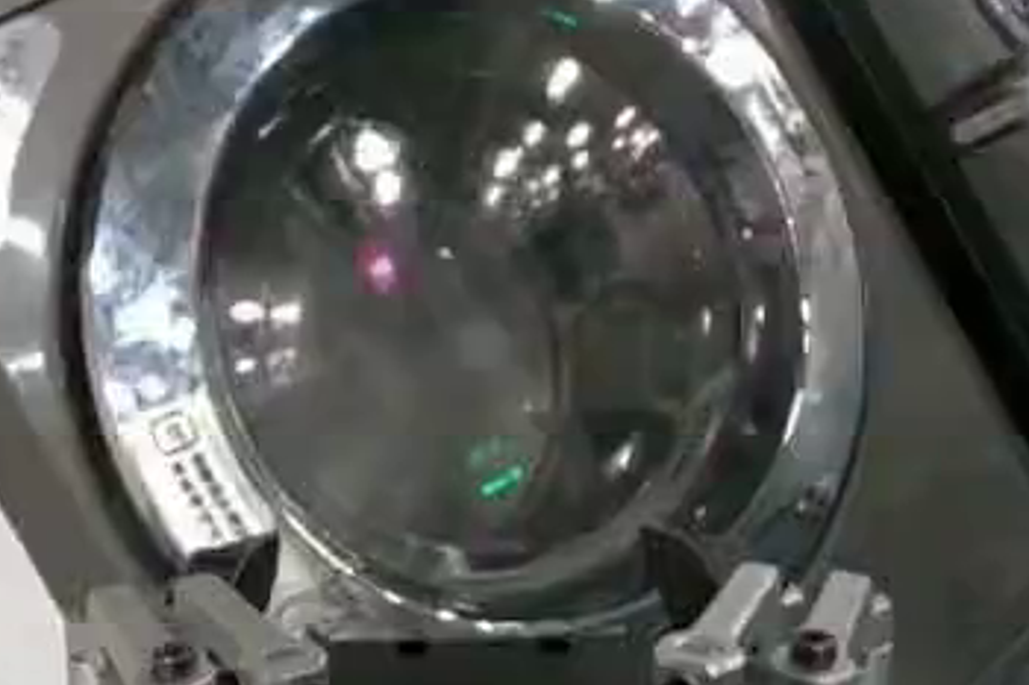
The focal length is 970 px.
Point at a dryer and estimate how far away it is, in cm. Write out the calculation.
Position in the image: (289, 83)
Edge pixels: (42, 573), (832, 120)
Size in pixels = √((832 - 42)² + (573 - 120)²) = 911 px
True size ≈ 62.1 cm
Depth = focal length × true size / size in pixels = 970 × 62.1 / 911 = 66.1 cm
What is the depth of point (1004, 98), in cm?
41.9
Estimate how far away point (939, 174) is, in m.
0.81
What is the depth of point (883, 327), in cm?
77.4
